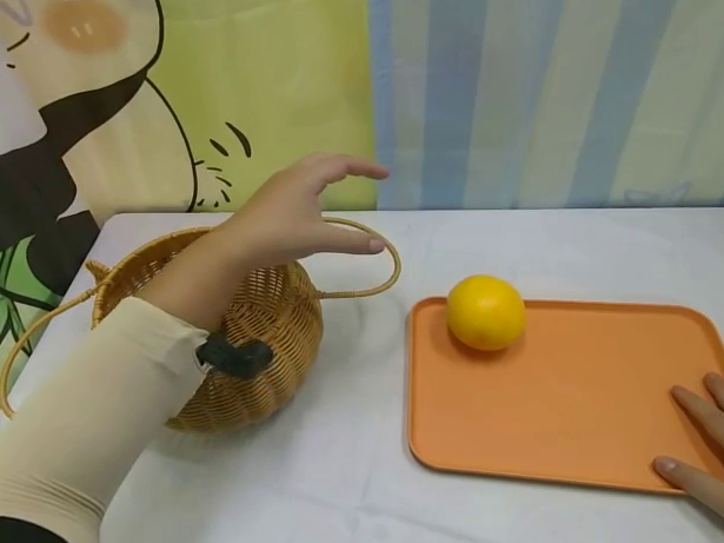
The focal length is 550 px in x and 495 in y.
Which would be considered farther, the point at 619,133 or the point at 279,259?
the point at 619,133

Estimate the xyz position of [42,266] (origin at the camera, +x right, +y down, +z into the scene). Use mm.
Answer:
(-426, -6, 688)

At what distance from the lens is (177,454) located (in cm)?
54.6

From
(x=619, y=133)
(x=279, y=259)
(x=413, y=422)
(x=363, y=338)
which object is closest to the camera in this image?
(x=279, y=259)

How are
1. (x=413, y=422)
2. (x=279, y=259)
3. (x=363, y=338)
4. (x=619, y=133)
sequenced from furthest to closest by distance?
(x=619, y=133) → (x=363, y=338) → (x=413, y=422) → (x=279, y=259)

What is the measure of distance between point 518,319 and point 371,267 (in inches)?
8.03

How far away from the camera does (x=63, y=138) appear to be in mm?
677

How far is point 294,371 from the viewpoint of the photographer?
1.675 feet

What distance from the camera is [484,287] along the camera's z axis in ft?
1.970

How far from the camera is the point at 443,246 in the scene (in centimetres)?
72.8

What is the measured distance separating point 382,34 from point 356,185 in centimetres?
24.6

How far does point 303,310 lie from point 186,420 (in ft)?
0.509

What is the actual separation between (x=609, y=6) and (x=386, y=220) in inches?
14.07

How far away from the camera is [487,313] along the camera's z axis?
0.588 m

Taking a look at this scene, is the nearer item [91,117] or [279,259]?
[279,259]

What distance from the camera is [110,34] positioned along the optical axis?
596mm

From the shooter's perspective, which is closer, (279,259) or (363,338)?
(279,259)

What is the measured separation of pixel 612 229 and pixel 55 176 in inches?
28.06

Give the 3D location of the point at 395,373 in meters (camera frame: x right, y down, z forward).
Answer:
(0.034, 0.119, 0.600)

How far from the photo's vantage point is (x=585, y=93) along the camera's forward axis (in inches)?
25.79

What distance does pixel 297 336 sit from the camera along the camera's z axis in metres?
0.504

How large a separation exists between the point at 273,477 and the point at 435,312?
0.266m

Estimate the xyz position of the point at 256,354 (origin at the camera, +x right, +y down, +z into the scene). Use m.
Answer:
(-0.082, 0.072, 0.425)
